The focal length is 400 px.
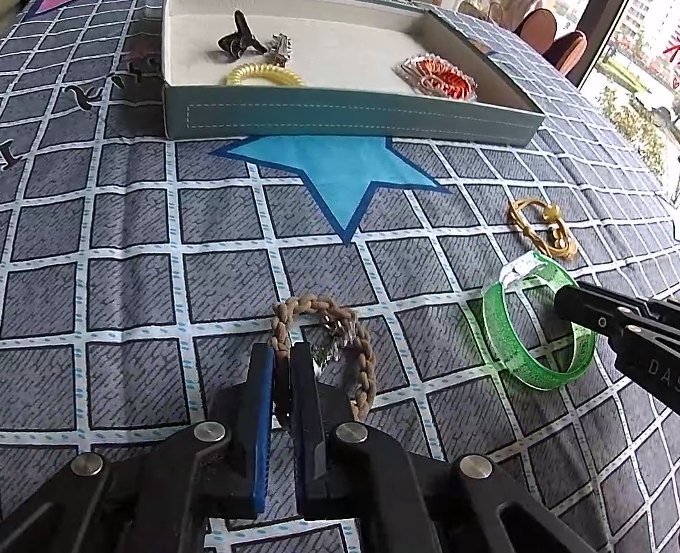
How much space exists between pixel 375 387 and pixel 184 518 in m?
0.104

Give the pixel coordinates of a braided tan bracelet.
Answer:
(365, 353)

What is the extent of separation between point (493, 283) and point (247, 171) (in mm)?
145

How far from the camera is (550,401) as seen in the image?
6.83 inches

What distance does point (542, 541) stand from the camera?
0.162ft

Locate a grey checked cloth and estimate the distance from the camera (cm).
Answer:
(86, 263), 14.4 cm

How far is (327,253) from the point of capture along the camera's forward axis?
184 mm

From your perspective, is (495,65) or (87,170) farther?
(495,65)

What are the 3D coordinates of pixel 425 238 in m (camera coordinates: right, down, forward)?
(0.046, -0.020, 0.208)

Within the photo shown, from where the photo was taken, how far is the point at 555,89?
0.460 m

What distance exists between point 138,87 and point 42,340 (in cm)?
18.3

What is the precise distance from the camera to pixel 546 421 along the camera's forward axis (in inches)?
6.55

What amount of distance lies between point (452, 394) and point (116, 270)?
15.4cm

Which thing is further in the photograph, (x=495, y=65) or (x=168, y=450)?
(x=495, y=65)

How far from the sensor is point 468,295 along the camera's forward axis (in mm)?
196

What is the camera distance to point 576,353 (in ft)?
0.632

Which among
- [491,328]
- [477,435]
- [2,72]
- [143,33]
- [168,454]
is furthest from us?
[143,33]

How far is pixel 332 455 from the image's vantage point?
7.5 cm

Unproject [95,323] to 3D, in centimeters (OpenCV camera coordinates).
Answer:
(-9.5, 2.0, 13.3)
